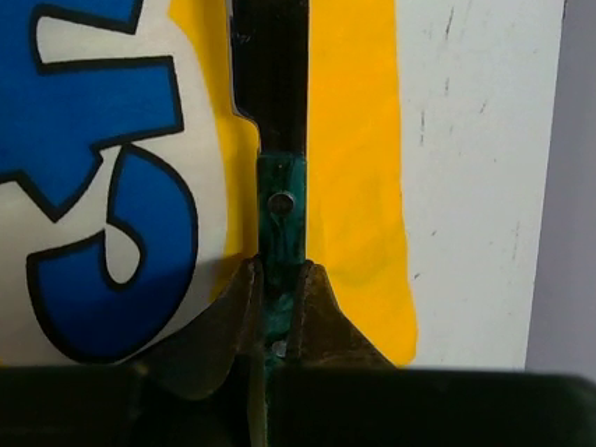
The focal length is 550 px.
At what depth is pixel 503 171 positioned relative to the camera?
31.4cm

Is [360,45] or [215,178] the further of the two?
[360,45]

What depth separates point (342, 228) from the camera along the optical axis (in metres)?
0.188

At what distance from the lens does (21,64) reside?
94 mm

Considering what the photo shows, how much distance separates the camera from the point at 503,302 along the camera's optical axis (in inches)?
14.56

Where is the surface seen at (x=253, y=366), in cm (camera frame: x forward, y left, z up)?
(8.9, 0.7, -2.3)

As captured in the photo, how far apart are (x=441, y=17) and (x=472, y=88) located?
0.049 m

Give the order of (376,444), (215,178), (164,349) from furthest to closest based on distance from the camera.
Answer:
(215,178) → (164,349) → (376,444)

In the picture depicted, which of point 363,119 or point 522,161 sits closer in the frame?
point 363,119

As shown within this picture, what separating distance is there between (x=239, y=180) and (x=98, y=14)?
5.4 cm

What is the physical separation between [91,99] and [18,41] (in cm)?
1.7

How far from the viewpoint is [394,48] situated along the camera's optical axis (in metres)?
0.186

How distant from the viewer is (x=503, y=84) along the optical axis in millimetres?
285

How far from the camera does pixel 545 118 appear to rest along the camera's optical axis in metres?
0.357

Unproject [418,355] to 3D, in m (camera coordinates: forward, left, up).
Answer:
(0.273, -0.060, -0.066)

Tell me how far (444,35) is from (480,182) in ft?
0.313

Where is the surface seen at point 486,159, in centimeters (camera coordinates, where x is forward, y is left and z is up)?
(29.0, -10.0, 3.4)

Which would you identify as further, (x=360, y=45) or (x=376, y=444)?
(x=360, y=45)

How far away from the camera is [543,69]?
33.2cm

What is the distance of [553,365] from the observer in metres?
0.501

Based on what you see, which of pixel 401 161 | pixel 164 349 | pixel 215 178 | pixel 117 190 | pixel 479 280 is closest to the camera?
pixel 164 349

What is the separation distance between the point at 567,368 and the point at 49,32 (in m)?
0.517

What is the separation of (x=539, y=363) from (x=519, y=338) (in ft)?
0.354
